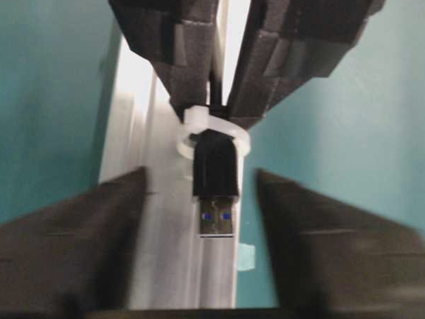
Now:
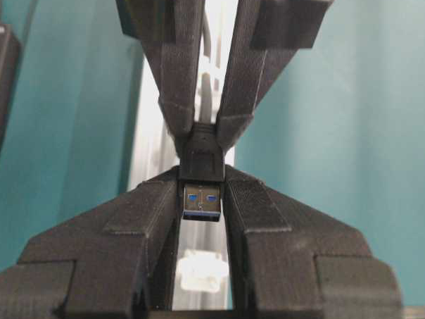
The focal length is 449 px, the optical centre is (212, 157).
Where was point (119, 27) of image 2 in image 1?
[83, 37]
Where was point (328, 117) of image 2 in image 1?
[366, 166]
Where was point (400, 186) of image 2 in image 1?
out of view
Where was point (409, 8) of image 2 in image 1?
out of view
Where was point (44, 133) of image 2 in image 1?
out of view
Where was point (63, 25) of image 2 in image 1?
[6, 33]
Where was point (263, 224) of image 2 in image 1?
on the gripper
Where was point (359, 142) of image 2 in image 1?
[408, 203]
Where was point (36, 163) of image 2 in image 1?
out of view
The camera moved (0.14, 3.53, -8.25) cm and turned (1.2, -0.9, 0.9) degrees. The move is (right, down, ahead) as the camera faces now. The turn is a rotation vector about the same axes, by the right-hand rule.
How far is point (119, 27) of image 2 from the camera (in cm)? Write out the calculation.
Match in image 1: (83, 37)
Lens distortion: small
Corrected for the turn = (83, 37) rotated by (-1.2, 0.9, -0.9) degrees = (89, 49)
Shift in x = 89 − 119 = -30 px
Pixels from centre = 89 − 212 = -123 px
Depth = (focal length × move right − pixels from centre × move ahead) ÷ shift = (449 × 0.14 − (-123) × (-8.25)) ÷ (-30) = (62.86 − 1014.75) ÷ (-30) = -951.89 ÷ (-30) = 31.7 cm
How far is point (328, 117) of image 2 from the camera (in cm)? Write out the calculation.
Match in image 1: (366, 166)
Lens distortion: small
Corrected for the turn = (366, 166) rotated by (-1.2, 0.9, -0.9) degrees = (374, 173)
Shift in y = 173 − 117 = 56 px
Pixels from centre = 173 − 157 = 16 px
Depth = (focal length × move down − pixels from centre × move ahead) ÷ shift = (449 × 3.53 − 16 × (-8.25)) ÷ 56 = (1584.97 − (-132)) ÷ 56 = 1716.97 ÷ 56 = 30.7 cm
